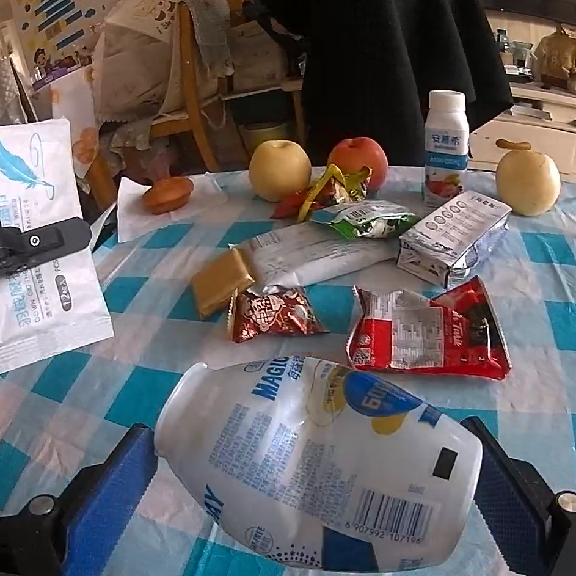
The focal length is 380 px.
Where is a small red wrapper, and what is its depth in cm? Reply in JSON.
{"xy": [277, 312], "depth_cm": 27.6}
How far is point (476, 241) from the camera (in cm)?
29.2
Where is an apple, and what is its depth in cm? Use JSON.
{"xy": [359, 156], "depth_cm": 40.3}
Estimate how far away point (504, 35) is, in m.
1.050
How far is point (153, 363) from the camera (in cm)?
28.3
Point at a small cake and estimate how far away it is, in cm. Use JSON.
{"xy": [168, 193], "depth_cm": 47.5}
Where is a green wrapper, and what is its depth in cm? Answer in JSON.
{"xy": [363, 220], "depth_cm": 32.3}
